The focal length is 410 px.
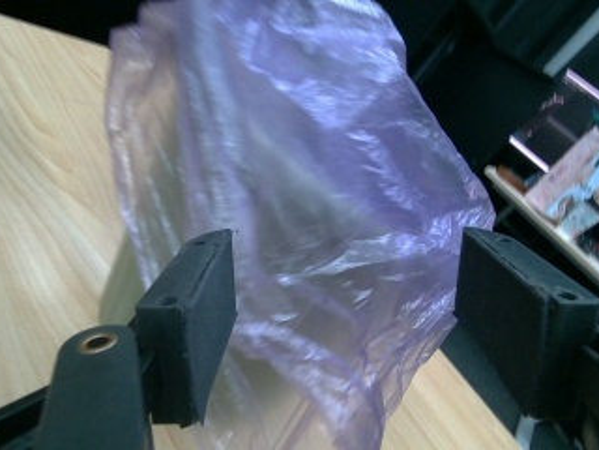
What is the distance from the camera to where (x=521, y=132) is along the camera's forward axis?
168.4 centimetres

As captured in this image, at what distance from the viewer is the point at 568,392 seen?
67 mm

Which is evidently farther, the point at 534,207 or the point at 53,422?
the point at 534,207

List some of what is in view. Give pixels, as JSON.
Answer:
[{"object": "bag", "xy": [309, 216]}]

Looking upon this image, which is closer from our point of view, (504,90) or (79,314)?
(79,314)

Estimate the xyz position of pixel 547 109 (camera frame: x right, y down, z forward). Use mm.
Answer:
(1015, -472, 1625)

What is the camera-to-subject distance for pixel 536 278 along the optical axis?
0.072m

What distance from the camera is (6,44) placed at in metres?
0.453

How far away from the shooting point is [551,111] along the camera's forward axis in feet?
5.311

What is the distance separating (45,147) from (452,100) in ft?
6.020

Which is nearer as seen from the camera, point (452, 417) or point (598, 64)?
point (452, 417)

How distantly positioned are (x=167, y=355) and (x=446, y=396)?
0.468 meters

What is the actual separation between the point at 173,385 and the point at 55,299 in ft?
0.827

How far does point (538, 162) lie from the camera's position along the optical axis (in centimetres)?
163.5

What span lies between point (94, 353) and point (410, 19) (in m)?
1.640

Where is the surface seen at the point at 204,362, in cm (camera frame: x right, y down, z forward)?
(-1.7, 2.5, 7.5)

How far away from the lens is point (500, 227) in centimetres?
184.7

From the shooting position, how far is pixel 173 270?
0.080 meters
